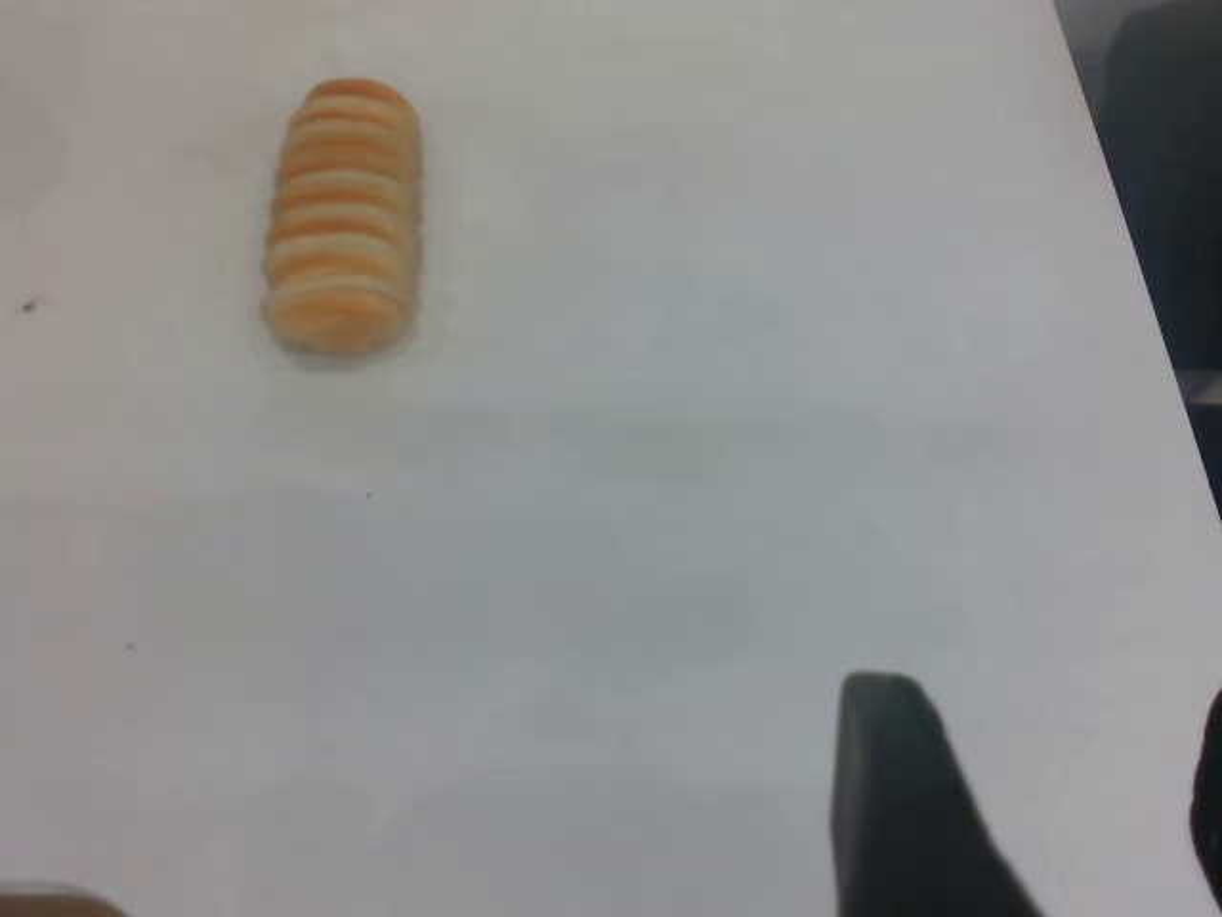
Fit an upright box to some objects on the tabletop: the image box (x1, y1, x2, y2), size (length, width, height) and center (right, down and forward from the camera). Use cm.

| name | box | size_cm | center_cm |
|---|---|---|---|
| brown bread roll | [263, 78, 422, 357] | [13.3, 6.2, 4.2] | [-11.7, -10.5, 52.2] |

